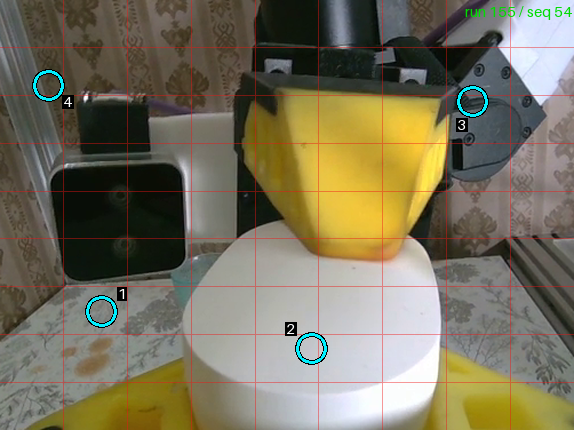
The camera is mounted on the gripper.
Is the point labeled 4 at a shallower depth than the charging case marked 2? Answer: no
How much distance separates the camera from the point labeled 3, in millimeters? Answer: roughly 222 mm
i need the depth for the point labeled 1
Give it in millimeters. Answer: roughly 665 mm
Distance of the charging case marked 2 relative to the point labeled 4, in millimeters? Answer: roughly 788 mm
